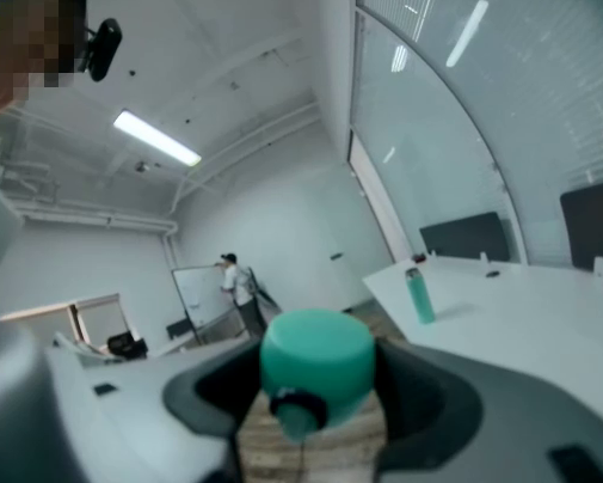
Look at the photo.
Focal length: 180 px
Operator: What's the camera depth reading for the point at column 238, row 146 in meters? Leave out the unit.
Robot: 3.1
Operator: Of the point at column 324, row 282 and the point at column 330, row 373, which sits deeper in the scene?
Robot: point at column 324, row 282
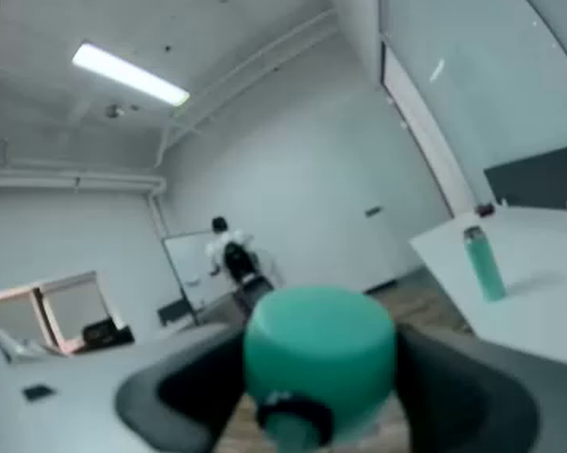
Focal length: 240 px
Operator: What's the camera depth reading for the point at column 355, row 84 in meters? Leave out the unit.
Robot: 2.7
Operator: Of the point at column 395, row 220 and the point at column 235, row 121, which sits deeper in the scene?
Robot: point at column 235, row 121
